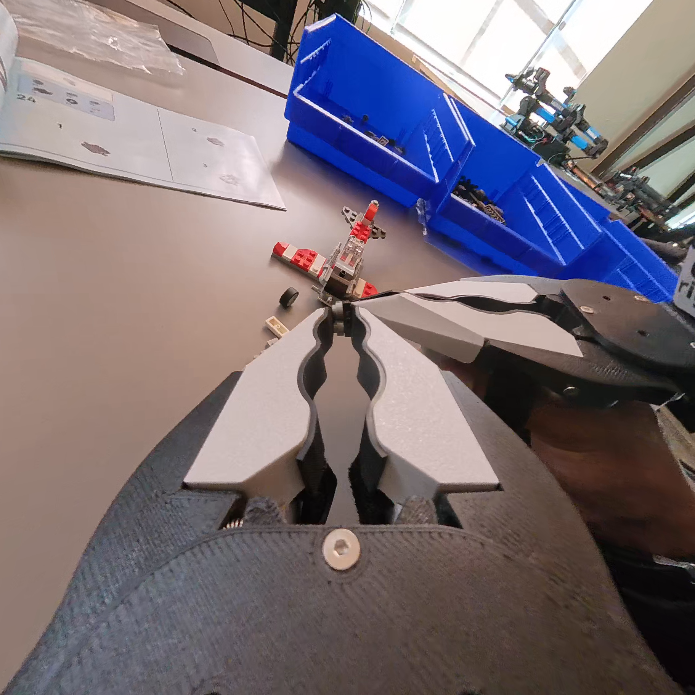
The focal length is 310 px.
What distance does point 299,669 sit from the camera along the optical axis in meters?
0.040

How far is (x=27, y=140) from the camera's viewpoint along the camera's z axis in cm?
18.9

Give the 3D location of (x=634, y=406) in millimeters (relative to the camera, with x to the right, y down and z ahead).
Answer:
(138, 28, 153)

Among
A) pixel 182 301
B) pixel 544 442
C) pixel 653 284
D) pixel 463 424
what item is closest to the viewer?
pixel 463 424

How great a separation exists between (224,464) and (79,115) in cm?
31.3

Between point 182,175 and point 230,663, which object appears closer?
point 230,663

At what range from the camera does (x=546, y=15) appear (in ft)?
8.640

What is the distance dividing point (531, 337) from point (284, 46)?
2.423 m

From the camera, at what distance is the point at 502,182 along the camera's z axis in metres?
0.606

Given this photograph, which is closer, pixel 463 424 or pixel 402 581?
pixel 402 581

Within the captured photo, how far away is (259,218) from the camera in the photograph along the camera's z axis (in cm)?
26.4

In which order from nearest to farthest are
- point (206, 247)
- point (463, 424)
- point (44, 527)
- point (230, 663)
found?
point (230, 663)
point (463, 424)
point (44, 527)
point (206, 247)

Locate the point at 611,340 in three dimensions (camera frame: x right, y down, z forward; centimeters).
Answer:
(11.2, -0.4, 13.3)

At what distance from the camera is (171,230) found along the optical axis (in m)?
0.210

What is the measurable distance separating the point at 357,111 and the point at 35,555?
69.4 cm

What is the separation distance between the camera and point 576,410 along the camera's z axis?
0.496 feet

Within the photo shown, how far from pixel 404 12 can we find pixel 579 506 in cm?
334.5

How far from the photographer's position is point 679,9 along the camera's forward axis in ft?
9.783

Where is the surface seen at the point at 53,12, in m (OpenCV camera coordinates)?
(-0.284, -0.324, 0.282)

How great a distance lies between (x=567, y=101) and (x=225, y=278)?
9.131 ft

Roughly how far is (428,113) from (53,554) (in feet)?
2.276

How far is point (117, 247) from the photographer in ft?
0.600

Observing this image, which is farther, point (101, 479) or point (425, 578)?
point (101, 479)
